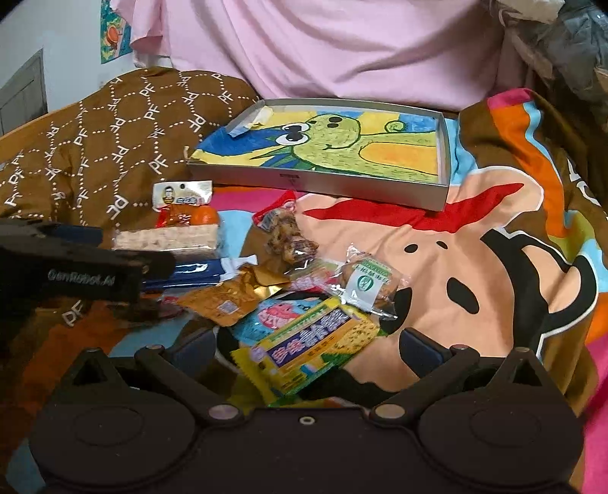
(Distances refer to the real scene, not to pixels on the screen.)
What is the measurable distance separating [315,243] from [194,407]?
0.234 m

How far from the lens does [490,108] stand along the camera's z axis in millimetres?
334

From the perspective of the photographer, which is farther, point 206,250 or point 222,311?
point 206,250

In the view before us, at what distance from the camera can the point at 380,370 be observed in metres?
0.189

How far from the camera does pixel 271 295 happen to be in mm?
251

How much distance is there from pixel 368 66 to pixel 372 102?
0.328ft

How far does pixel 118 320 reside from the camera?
227mm

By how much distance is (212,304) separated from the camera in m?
0.211

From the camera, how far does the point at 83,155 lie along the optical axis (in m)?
0.348

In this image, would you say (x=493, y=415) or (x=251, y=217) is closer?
(x=493, y=415)

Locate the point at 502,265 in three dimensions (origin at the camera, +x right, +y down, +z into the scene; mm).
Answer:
(175, 3, 212)

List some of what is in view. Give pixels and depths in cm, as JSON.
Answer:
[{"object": "gold pouch", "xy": [231, 296], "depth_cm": 22.7}, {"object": "yellow-green packet", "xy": [307, 352], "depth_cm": 19.7}, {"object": "shallow grey tray", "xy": [323, 186], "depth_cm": 32.3}, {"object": "white-label packet", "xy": [182, 194], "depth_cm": 34.6}, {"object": "green-label cake", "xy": [370, 281], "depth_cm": 22.2}]

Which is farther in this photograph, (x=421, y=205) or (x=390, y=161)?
(x=390, y=161)

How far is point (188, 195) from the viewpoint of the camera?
34.9cm

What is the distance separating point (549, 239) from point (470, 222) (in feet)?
0.333

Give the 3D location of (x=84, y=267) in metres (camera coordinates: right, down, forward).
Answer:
(-0.110, 0.003, 0.108)

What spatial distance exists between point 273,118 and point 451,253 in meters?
0.417

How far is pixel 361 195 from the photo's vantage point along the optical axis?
1.031 feet
